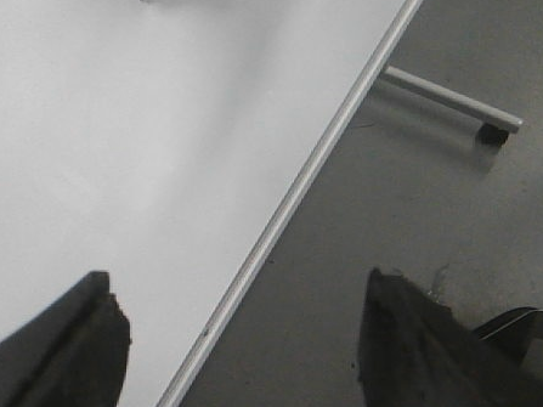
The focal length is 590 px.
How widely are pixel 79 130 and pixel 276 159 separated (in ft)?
0.54

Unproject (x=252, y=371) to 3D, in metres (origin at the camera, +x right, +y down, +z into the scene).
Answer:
(-0.036, 0.306, 1.106)

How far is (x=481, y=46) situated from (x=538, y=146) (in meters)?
0.26

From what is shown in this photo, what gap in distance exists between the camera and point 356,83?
504 millimetres

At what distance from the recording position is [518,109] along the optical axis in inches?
49.17

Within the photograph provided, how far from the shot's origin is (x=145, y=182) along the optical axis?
1.268 feet

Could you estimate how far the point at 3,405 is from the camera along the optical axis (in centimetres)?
7.1

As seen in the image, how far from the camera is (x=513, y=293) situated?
1115 mm

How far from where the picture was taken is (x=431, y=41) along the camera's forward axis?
1326mm

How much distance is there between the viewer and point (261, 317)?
113.9 cm

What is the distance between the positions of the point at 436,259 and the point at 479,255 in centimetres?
7.8

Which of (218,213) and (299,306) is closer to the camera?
(218,213)

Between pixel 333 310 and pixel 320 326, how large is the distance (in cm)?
3.9

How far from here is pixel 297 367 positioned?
1.10 m

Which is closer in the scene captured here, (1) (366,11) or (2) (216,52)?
(2) (216,52)

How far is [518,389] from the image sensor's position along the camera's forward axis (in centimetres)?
8.0

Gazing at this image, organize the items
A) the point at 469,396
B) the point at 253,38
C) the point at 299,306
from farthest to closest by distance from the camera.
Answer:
the point at 299,306 > the point at 253,38 > the point at 469,396

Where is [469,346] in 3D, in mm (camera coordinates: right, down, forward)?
(29, 21, 91)

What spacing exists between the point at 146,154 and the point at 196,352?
0.16 metres

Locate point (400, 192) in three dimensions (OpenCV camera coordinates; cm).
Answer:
(25.8, -2.2, 120.9)

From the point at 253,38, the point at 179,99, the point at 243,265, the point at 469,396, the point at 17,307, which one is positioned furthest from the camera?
the point at 243,265

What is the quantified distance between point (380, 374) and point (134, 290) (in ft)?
1.00

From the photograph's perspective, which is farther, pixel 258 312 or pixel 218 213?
pixel 258 312
